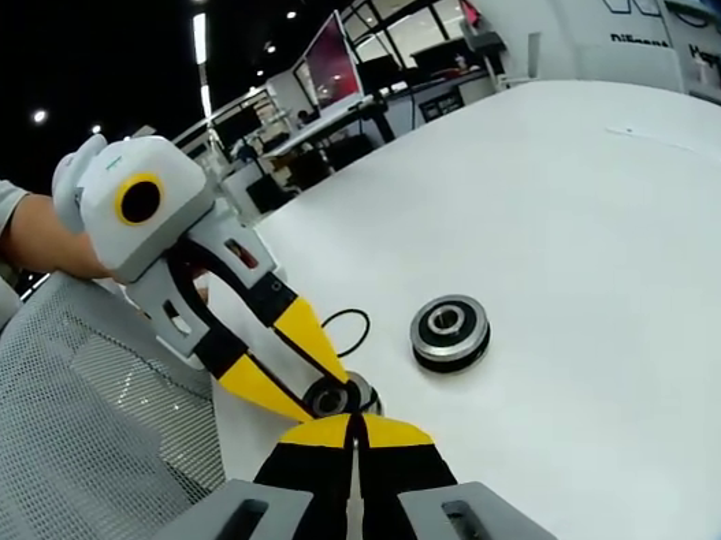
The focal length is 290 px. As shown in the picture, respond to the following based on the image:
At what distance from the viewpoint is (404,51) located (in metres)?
3.02

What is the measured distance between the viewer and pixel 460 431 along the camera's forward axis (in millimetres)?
113

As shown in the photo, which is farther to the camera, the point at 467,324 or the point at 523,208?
the point at 523,208

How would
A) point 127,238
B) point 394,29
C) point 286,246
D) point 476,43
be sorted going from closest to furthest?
1. point 127,238
2. point 286,246
3. point 476,43
4. point 394,29

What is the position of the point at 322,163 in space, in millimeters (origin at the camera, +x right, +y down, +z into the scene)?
(-434, -1217, 3133)

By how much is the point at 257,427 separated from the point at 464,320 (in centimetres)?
14.3

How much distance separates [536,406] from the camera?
104mm

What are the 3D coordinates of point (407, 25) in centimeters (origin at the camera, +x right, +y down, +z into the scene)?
(60.2, -309.6, 266.0)

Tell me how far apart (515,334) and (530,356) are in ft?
0.06

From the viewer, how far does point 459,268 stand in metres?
0.20

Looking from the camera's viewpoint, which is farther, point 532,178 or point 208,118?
point 208,118

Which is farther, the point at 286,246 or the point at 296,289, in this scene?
the point at 286,246

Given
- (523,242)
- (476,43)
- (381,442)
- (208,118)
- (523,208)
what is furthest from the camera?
(208,118)

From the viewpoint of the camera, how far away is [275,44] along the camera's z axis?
321.5 centimetres

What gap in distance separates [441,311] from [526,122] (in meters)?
0.46

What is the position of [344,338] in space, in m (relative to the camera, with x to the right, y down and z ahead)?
(-0.011, 0.047, 0.196)

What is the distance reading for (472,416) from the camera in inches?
4.59

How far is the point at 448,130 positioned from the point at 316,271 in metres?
0.43

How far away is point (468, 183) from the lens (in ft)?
0.99

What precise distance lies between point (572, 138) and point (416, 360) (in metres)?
0.38

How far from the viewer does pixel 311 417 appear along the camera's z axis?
0.409 ft

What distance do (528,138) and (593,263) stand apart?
292 millimetres

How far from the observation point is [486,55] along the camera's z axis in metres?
1.66
